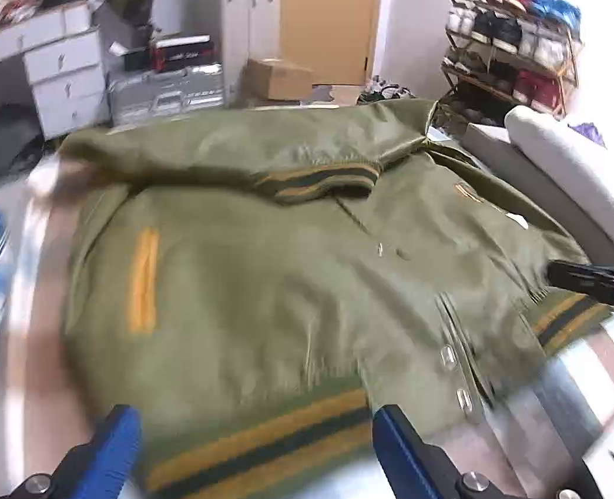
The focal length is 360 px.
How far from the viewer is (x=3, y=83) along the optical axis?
107.9 centimetres

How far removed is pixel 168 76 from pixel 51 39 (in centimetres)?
60.9

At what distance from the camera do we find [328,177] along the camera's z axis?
1.279 feet

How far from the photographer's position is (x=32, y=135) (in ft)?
4.62

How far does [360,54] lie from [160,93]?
1.57 meters

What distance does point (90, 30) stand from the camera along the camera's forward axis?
1188 mm

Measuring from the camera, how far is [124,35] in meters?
1.46

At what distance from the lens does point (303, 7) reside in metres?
1.95

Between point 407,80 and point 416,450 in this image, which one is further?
point 407,80

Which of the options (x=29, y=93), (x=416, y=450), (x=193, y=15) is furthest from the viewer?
(x=193, y=15)

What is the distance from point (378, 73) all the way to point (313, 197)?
2.49m

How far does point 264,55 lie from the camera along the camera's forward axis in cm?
156.4

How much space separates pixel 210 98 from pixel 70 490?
157.7cm

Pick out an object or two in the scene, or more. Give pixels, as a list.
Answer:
- striped hem (261, 462)
- olive green bomber jacket (285, 280)
- shoe rack (514, 44)
- white pillow (584, 174)

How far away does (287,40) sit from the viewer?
2.04 meters

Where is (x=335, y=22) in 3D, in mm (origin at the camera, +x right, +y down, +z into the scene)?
(241, -1538, 2087)

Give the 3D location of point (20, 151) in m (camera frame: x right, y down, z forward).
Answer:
(-1.396, -0.579, 1.371)

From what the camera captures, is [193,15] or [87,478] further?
[193,15]
